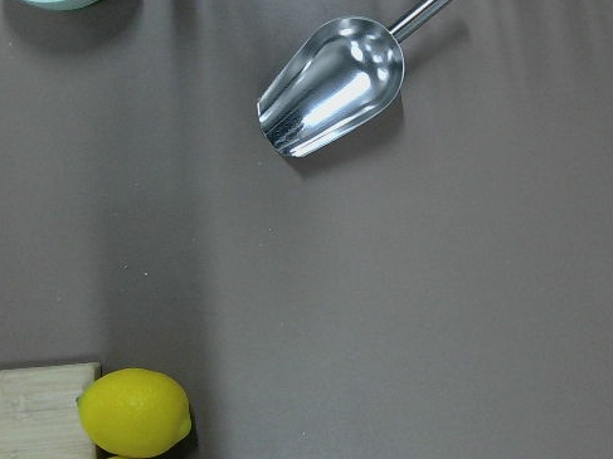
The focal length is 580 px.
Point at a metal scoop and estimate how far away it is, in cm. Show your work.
Position in the image: (343, 78)
Opposite edges: (331, 20), (400, 86)
Span in pixels = √((400 − 331)² + (86 − 20)²) = 95 px
Actual span ≈ 8.9 cm
Distance = focal length × actual span / span in pixels = 580 × 8.9 / 95 = 54.3 cm
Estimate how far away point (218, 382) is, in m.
0.508
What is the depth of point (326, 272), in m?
0.528
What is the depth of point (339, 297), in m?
0.524
